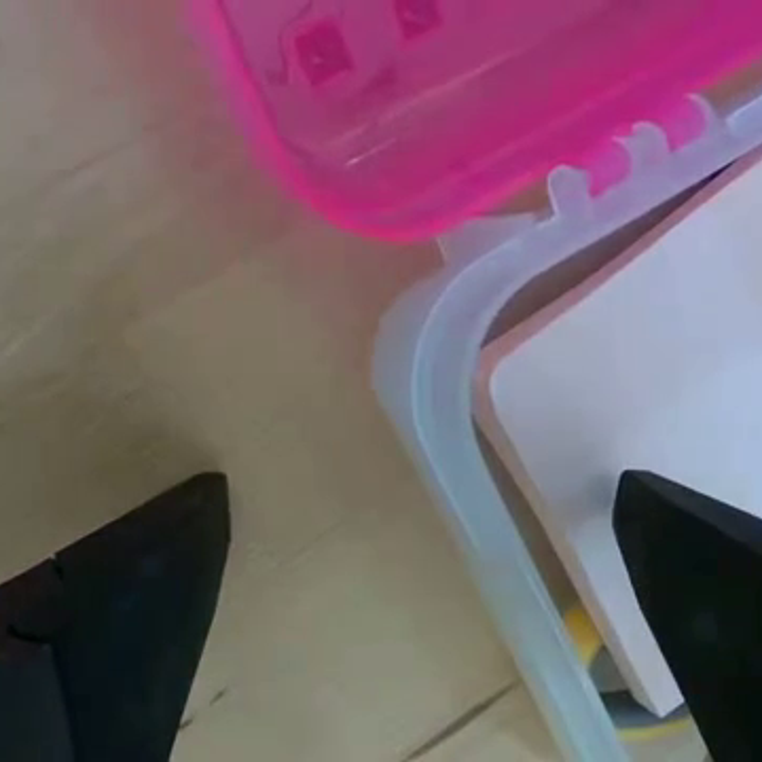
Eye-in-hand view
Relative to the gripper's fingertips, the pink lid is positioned 0.0 cm to the right, 6.1 cm up and 1.9 cm forward.
